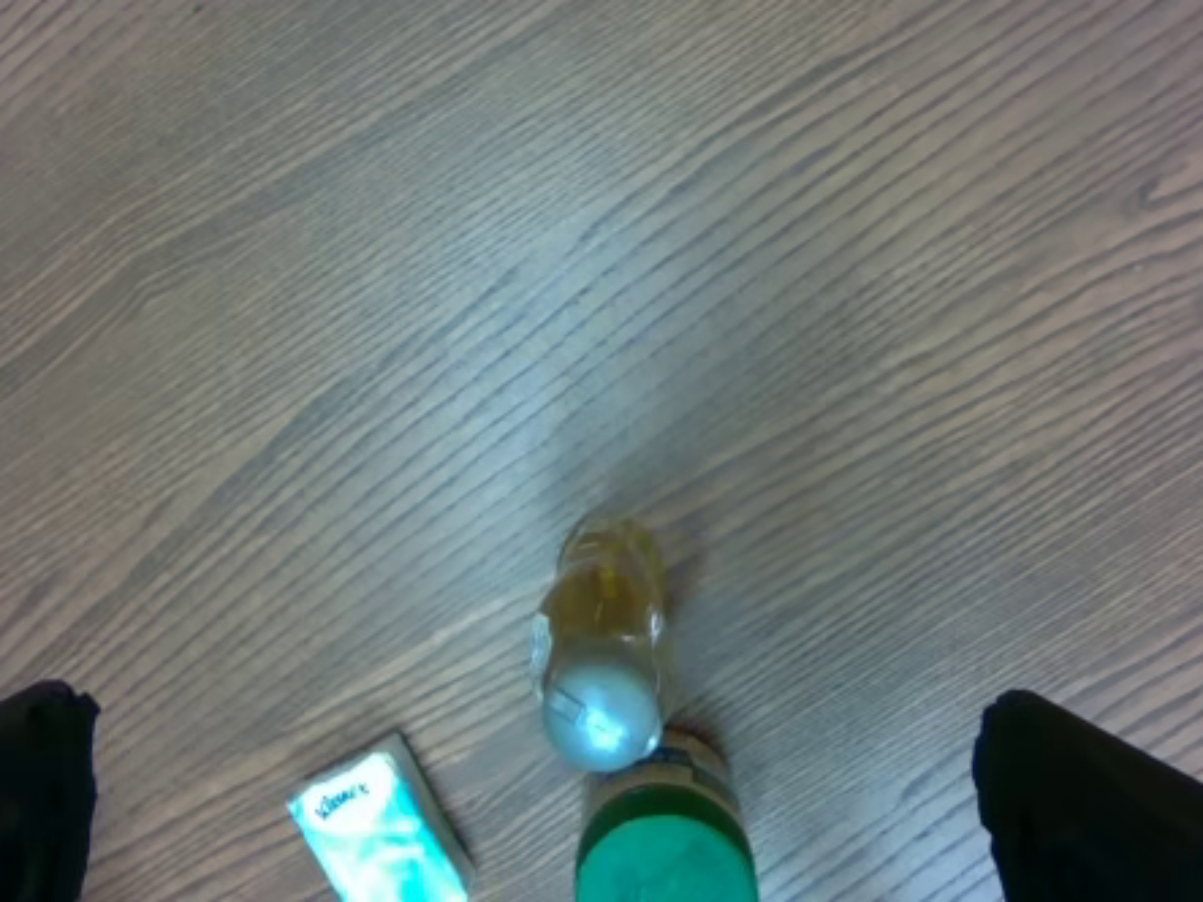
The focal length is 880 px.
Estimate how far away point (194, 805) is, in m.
0.410
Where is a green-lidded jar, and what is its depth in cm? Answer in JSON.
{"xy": [663, 851], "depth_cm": 30.8}
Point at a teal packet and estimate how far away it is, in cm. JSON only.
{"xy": [367, 816], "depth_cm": 37.7}
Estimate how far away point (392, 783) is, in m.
0.376
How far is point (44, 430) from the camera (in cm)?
41.2
